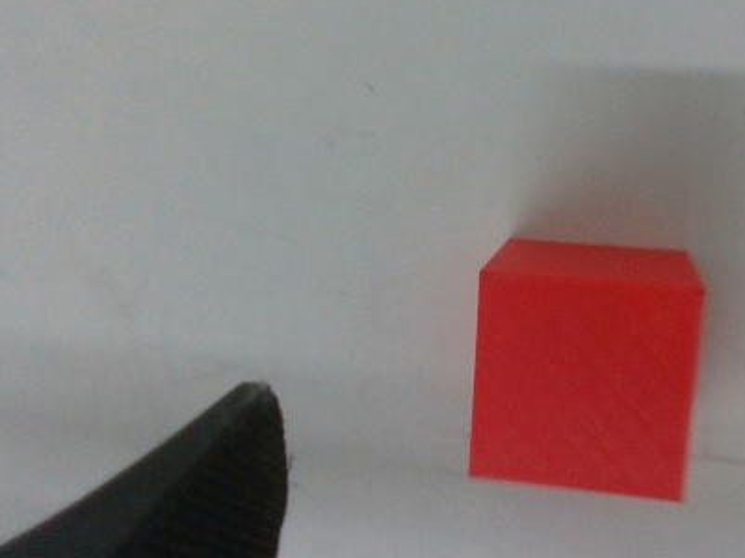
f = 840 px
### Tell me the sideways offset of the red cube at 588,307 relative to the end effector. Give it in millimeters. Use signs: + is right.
+14

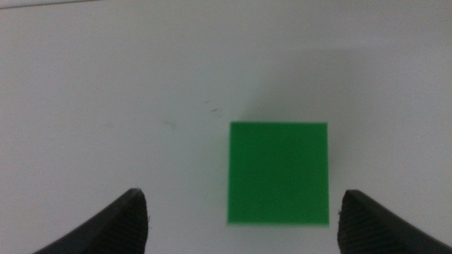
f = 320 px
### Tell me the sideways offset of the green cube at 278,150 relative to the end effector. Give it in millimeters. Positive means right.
+20

